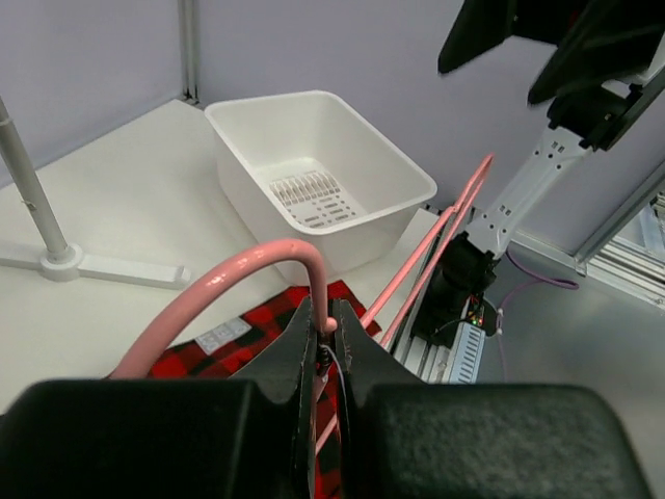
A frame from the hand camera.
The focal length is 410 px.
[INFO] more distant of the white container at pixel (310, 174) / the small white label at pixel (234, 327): The white container.
